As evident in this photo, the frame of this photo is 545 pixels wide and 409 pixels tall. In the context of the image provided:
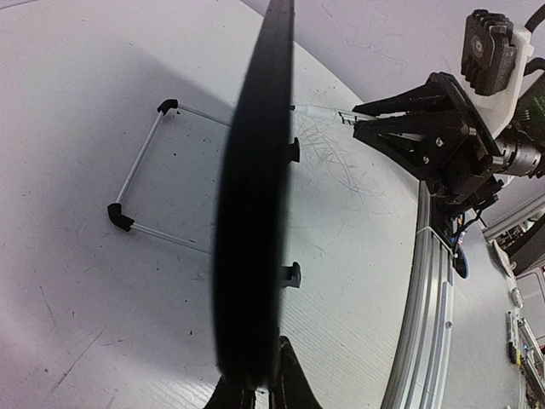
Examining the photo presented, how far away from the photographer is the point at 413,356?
11.25 inches

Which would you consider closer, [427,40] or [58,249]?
[58,249]

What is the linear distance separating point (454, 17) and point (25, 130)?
78.7 cm

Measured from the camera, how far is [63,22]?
0.28m

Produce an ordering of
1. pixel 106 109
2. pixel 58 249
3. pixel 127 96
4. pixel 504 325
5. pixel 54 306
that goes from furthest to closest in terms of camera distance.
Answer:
pixel 504 325 > pixel 127 96 > pixel 106 109 > pixel 58 249 > pixel 54 306

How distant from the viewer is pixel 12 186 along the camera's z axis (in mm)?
172

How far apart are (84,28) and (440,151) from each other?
44.5 centimetres

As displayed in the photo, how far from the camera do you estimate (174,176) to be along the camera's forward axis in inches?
10.37

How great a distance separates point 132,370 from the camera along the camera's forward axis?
0.16 metres

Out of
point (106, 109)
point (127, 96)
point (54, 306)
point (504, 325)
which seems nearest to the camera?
point (54, 306)

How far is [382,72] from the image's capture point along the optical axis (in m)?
0.62

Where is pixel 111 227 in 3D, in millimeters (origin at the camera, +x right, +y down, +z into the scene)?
(-121, 22, 207)

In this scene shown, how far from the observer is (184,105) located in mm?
320

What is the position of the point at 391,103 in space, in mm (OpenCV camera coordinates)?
(92, -70, 190)

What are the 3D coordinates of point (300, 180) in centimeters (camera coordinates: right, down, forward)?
(4.3, -2.3, 35.5)

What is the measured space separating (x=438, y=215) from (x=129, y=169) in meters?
0.54

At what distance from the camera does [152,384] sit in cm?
16.2

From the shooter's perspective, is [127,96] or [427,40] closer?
[127,96]

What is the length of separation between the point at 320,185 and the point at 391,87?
1.422 ft

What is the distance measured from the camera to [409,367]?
27.3cm

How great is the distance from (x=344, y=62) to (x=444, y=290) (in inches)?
22.14

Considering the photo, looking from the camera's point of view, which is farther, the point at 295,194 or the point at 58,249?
the point at 295,194

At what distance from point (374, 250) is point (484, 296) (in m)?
0.41
